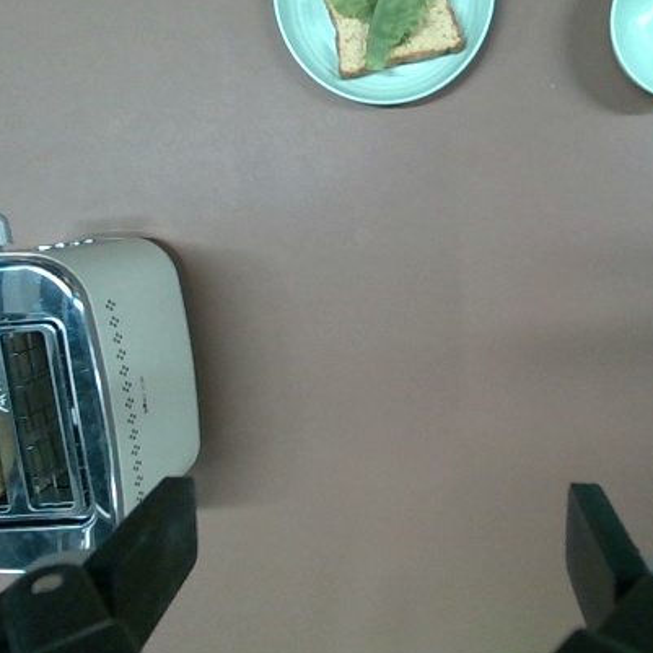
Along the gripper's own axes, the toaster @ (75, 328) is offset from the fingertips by 24.2 cm left, 0.1 cm up and 29.3 cm forward.
